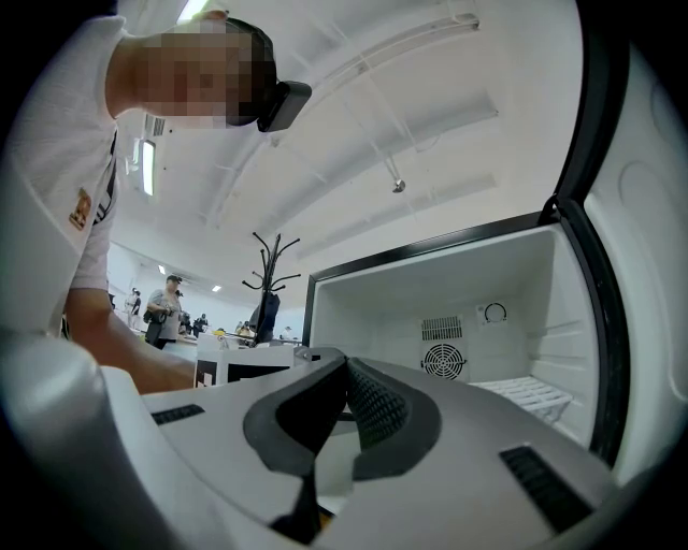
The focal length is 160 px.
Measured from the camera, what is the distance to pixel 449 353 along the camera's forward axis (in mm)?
328

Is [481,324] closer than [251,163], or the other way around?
[481,324]

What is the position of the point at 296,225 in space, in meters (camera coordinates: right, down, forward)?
(-1.411, -1.436, 4.453)

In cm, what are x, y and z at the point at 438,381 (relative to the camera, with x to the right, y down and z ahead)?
(4.5, 5.2, 6.4)

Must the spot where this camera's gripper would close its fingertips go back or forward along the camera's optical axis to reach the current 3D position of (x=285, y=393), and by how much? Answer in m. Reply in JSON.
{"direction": "back", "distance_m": 0.047}

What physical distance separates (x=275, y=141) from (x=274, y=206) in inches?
69.30

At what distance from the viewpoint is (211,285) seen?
5095 millimetres

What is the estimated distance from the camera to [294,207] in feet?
12.769

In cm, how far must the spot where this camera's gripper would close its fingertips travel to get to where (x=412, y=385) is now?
5.7

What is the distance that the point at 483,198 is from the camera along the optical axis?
10.113 feet

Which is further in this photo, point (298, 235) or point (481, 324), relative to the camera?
point (298, 235)

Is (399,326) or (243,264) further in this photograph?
(243,264)

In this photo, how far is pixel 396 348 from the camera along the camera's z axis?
0.421m

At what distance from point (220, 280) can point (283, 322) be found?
2998mm

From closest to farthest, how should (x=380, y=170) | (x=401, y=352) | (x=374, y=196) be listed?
(x=401, y=352)
(x=380, y=170)
(x=374, y=196)

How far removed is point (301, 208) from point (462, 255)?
13.975 ft

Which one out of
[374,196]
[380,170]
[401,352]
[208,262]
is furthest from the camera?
[208,262]

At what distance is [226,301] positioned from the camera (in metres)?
5.482

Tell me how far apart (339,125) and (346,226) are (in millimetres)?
2584

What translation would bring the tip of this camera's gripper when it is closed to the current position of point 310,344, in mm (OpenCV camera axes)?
(-72, 104, 238)

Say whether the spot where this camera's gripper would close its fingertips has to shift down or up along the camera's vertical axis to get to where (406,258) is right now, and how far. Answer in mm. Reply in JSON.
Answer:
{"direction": "up", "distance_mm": 79}

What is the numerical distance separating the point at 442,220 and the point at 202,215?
6576mm

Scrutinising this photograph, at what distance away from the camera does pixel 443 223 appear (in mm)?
3995

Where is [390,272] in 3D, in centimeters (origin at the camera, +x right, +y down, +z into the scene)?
(7.8, -0.4, 27.2)

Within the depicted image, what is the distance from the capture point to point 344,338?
404 millimetres

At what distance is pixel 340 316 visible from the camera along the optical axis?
40.8 centimetres

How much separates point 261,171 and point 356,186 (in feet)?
6.806
